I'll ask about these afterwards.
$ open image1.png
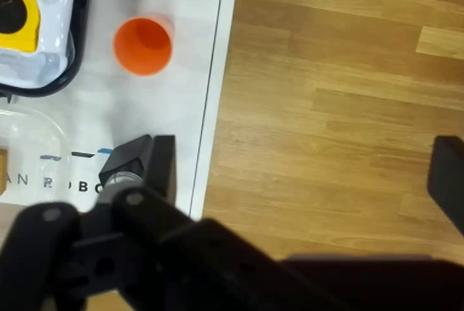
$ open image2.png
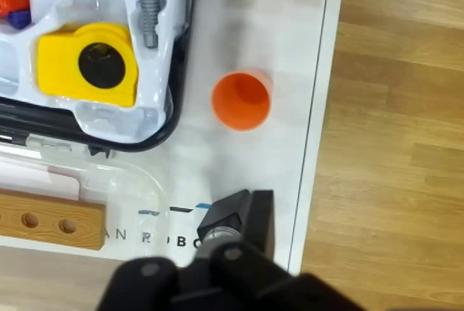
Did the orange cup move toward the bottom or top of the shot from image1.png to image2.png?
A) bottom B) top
A) bottom
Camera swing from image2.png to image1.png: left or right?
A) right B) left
A) right
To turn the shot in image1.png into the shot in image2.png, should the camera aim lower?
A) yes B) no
B) no
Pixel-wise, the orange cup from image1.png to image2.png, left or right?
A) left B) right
B) right
